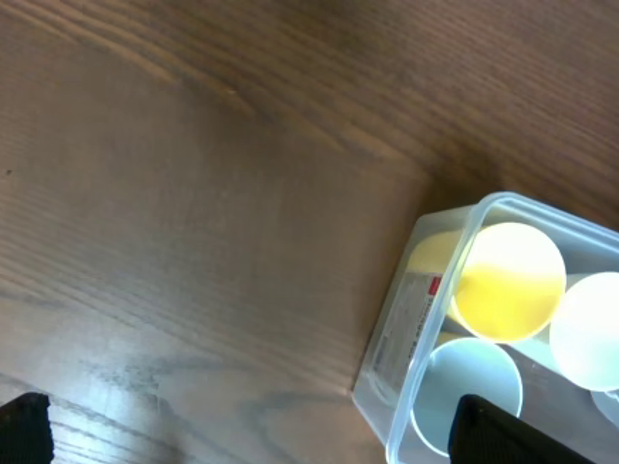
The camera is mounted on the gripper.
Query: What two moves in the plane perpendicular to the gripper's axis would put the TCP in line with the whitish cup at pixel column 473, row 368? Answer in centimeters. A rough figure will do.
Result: Right: 15 centimeters, down: 12 centimeters.
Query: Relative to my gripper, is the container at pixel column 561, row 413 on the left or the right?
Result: Right.
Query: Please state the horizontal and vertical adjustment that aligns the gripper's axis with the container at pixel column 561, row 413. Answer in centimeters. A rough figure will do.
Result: Right: 28 centimeters, down: 23 centimeters.
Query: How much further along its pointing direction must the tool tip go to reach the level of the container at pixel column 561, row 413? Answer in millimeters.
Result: 227 millimeters.
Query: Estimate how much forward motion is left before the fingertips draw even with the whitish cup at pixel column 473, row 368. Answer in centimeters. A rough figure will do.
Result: 16 centimeters.
